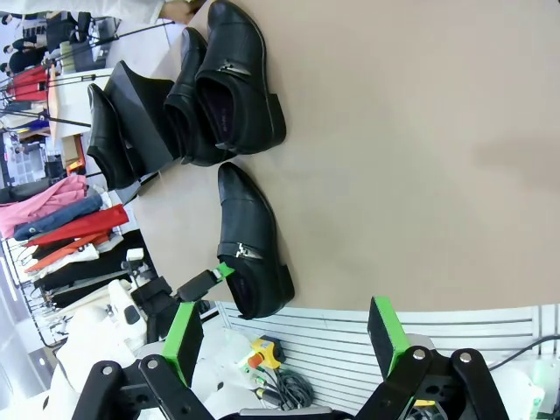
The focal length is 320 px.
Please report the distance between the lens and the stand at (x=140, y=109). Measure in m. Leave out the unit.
0.583
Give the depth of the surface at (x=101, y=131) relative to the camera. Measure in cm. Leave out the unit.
63.0
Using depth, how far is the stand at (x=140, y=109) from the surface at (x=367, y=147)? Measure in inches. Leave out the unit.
18.1
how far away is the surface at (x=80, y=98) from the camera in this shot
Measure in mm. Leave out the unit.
2491
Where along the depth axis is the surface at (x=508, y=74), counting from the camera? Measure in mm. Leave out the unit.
231
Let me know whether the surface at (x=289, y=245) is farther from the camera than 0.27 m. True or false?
True
